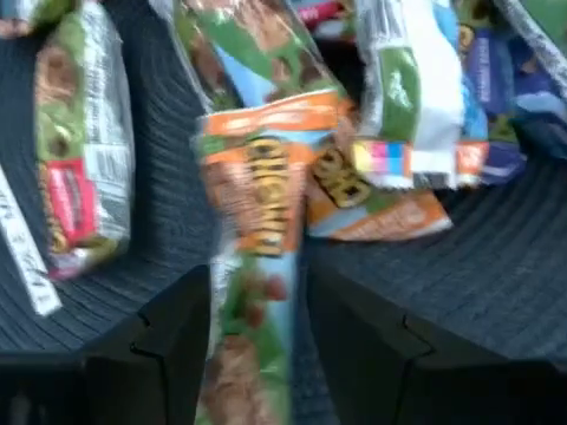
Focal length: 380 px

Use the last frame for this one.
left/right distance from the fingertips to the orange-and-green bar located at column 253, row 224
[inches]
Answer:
The TCP must translate sideways to align with the orange-and-green bar located at column 253, row 224, by 0.1 in left.
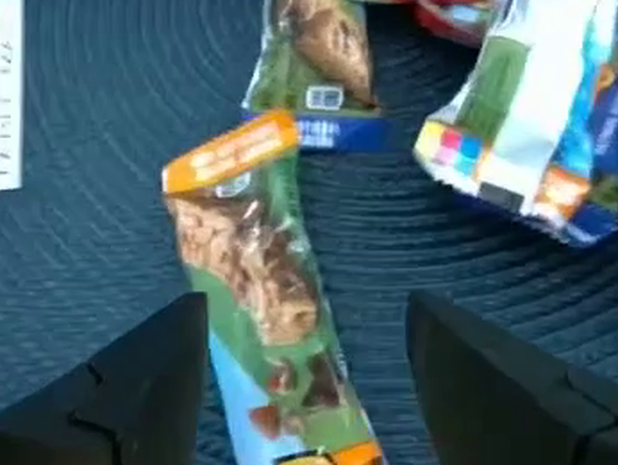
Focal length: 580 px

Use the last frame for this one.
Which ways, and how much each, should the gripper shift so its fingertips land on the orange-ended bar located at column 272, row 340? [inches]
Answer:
The arm brings its fingertips to the orange-ended bar located at column 272, row 340 by translating the gripper 0.3 in left, 0.6 in down and 0.6 in forward.
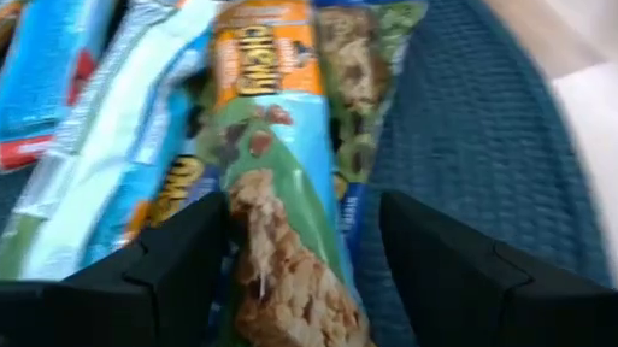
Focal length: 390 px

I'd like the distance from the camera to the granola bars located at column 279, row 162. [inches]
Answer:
From the lens, the granola bars located at column 279, row 162 are about 3.9 in away.
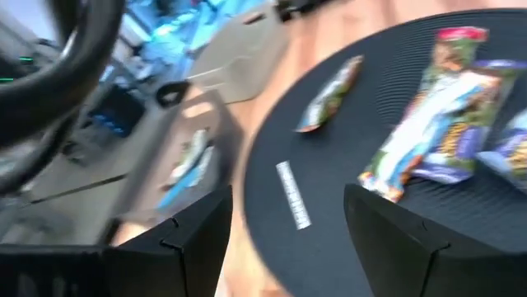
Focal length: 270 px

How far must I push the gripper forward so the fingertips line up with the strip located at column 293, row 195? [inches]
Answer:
The fingertips would draw level with the strip located at column 293, row 195 after a forward move of 6.8 in.
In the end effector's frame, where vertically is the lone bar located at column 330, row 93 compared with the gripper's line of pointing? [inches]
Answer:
The gripper's vertical error to the lone bar located at column 330, row 93, expressed in its own frame, is 0.3 in up.
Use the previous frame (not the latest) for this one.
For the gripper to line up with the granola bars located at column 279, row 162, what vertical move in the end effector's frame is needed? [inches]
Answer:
In the end effector frame, the vertical misalignment between the approach axis and the granola bars located at column 279, row 162 is 0.7 in up.
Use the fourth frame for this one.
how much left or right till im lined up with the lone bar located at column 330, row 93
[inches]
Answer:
Seen from the wrist camera, the lone bar located at column 330, row 93 is offset from the fingertips by 2.9 in right.
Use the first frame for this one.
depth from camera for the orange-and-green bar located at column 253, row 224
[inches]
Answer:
The camera sees the orange-and-green bar located at column 253, row 224 at a depth of 4.3 in.
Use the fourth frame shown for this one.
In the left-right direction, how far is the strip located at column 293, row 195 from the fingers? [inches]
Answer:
Seen from the wrist camera, the strip located at column 293, row 195 is offset from the fingertips by 0.8 in right.
